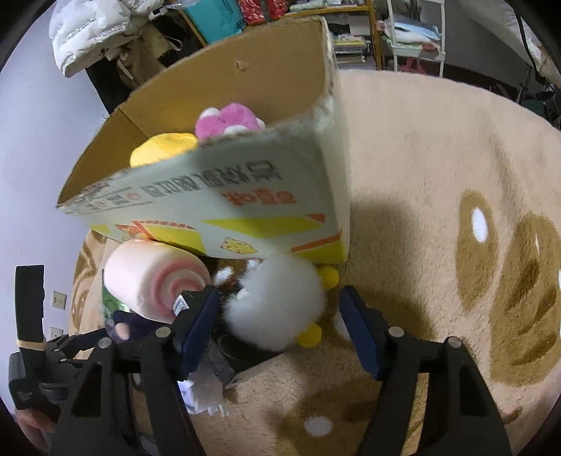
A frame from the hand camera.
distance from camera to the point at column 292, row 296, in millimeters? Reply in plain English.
From the viewpoint of this photo, the point at column 292, row 296 is 106 mm away.
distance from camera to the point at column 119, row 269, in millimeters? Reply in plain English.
The range from the camera to the point at column 119, row 269 is 109 mm.
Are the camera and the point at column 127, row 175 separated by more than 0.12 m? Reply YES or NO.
NO
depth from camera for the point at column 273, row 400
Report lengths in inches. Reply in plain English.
Seen from the camera, the point at column 273, row 400 lies at a depth of 4.8 in.
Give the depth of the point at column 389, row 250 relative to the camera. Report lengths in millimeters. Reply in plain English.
From where the picture was taken, the point at column 389, row 250 is about 135 mm away.
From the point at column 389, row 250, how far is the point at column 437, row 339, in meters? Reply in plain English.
Going straight from the point at column 389, row 250 to the point at column 437, row 339 covers 0.072 m.
